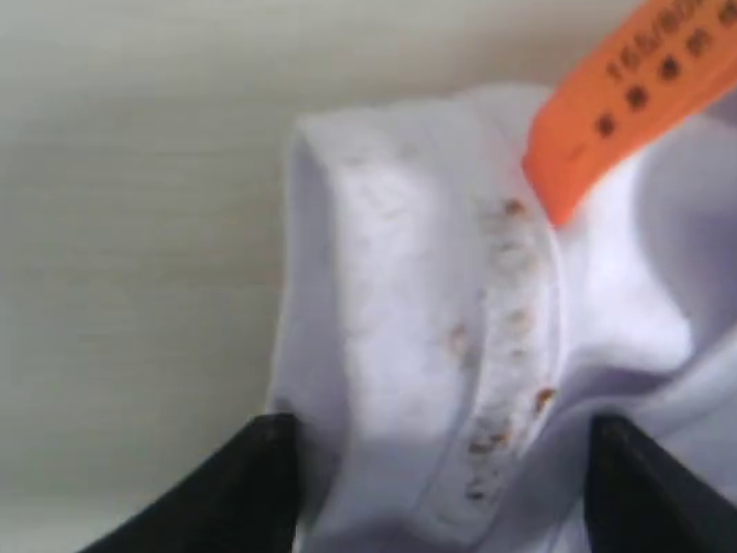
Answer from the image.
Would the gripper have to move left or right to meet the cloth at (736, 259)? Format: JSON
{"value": "right"}
